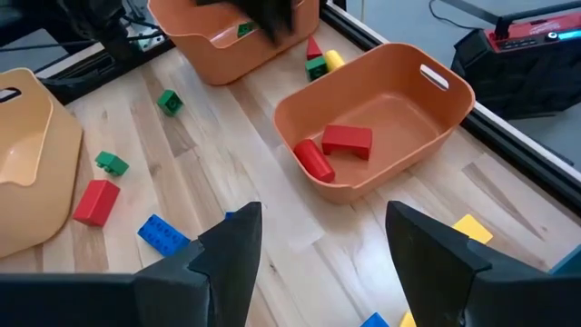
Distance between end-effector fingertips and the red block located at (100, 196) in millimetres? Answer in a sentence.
The distance from the fingertips to the red block located at (100, 196) is 419 mm.
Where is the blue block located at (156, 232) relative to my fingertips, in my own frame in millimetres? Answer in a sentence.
The gripper-frame move from the fingertips to the blue block located at (156, 232) is 187 mm to the left, 156 mm down and 224 mm forward.
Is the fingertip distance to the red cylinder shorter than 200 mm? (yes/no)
no
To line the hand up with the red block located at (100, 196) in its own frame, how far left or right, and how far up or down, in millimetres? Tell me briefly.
Go 287 mm to the left and 131 mm down.
